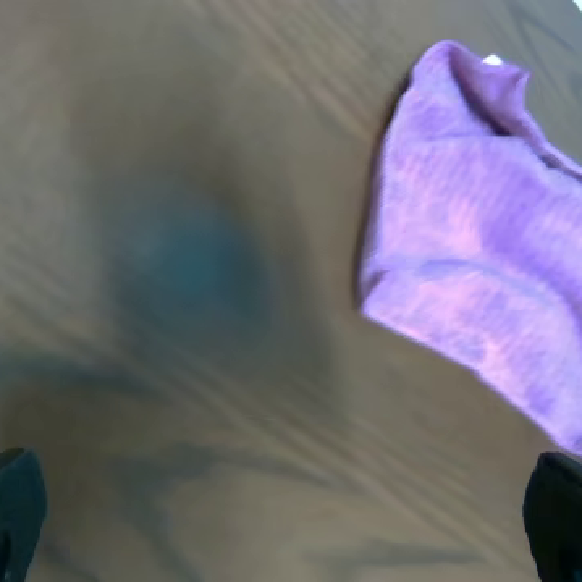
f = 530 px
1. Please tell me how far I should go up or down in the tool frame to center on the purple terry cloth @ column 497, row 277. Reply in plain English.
You'd move 0.062 metres down.
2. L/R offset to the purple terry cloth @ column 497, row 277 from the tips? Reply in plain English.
I'd say 0.134 metres to the right.
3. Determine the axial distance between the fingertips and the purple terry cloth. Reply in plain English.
0.226 metres or so.
